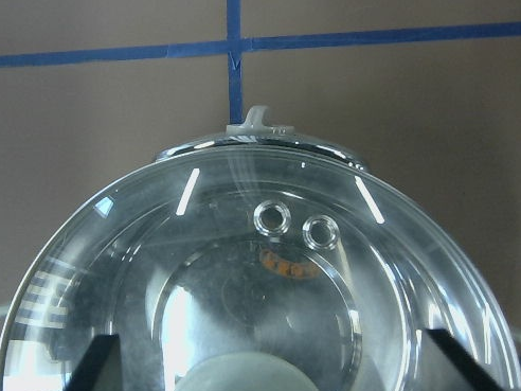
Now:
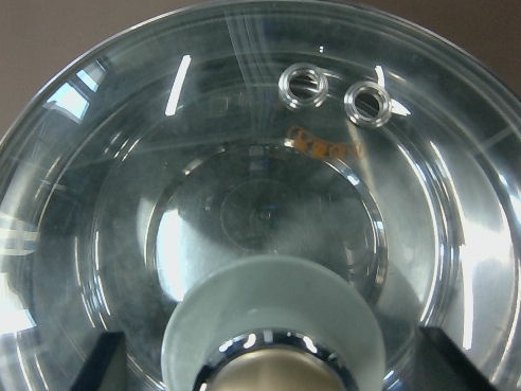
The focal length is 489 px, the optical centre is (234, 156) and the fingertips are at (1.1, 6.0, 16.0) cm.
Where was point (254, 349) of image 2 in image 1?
out of view
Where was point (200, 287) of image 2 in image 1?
[190, 374]
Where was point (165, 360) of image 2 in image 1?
out of view
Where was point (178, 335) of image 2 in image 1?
out of view
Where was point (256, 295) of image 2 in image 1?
[236, 383]
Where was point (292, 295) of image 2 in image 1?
[266, 386]
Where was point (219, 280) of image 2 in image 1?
[201, 368]
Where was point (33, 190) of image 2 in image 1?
[69, 275]
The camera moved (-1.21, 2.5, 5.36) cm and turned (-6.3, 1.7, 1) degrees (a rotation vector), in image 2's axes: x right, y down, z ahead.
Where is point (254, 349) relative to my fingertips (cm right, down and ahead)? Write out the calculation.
Match in image 1: out of view, so can't triangulate
Estimated depth ≈ 12.6 cm
Right of the camera = (x − centre x) × depth ÷ focal length = (254 − 234) × 12.6 ÷ 489 = 0.5 cm
Down from the camera = (y − centre y) × depth ÷ focal length = (349 − 156) × 12.6 ÷ 489 = 5.0 cm
Offset = (right, down, depth) − fingertips = (0.5, 5.0, 12.6) − (1.1, 6.0, 16.0) = (-0.6, -1.0, -3.4) cm
If I closed now, would that point be between the fingertips? maybe
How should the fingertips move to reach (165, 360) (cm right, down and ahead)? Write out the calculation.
Match in image 1: out of view, so can't triangulate
Estimated depth ≈ 15.0 cm
Right of the camera = (x − centre x) × depth ÷ focal length = (165 − 234) × 15.0 ÷ 489 = -2.1 cm
Down from the camera = (y − centre y) × depth ÷ focal length = (360 − 156) × 15.0 ÷ 489 = 6.3 cm
Offset = (right, down, depth) − fingertips = (-2.1, 6.3, 15.0) − (1.1, 6.0, 16.0) = (-3.2, 0.3, -1.0) cm
If I closed now, would that point be between the fingertips? maybe
